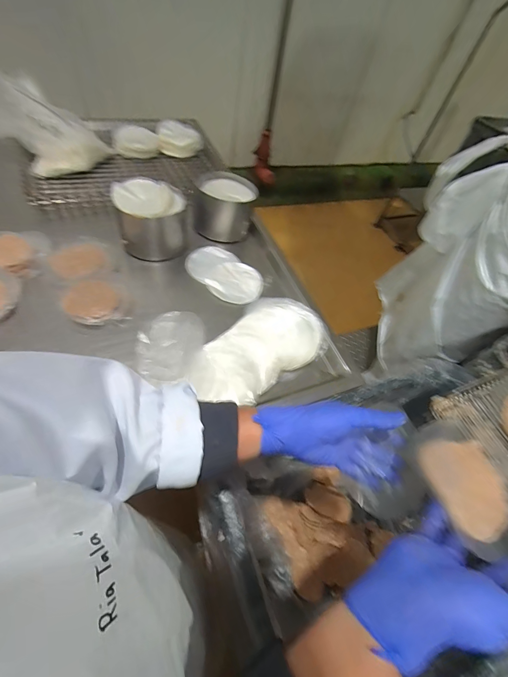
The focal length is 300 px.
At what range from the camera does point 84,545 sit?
18.9cm

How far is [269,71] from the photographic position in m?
1.965

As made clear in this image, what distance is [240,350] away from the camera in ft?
1.762

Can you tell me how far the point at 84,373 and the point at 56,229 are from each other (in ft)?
2.134

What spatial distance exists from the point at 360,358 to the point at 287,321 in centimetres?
86.5

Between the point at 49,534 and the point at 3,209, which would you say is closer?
the point at 49,534

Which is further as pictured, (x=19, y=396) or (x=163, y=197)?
(x=163, y=197)

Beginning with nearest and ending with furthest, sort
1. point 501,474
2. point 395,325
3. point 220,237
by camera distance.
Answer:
point 501,474
point 220,237
point 395,325

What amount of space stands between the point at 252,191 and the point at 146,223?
276 millimetres

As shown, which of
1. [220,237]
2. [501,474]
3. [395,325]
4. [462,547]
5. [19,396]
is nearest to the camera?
[19,396]

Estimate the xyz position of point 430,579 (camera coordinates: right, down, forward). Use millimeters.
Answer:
(126, 173, 217)

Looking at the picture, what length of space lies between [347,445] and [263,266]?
605 millimetres

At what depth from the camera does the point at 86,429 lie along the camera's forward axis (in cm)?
25.1

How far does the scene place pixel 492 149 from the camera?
689 millimetres

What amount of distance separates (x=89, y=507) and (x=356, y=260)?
2330 millimetres

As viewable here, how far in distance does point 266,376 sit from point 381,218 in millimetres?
2395

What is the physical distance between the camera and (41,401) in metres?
0.231

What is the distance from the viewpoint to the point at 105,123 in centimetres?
100.4

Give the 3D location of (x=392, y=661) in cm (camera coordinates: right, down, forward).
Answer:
(8.9, 20.9, 19.5)

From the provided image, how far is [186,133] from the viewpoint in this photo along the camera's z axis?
96.5cm

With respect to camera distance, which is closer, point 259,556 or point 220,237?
point 259,556

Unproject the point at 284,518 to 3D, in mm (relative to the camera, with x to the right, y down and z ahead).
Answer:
(60, 357, 597)

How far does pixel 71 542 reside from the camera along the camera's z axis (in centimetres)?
18.6
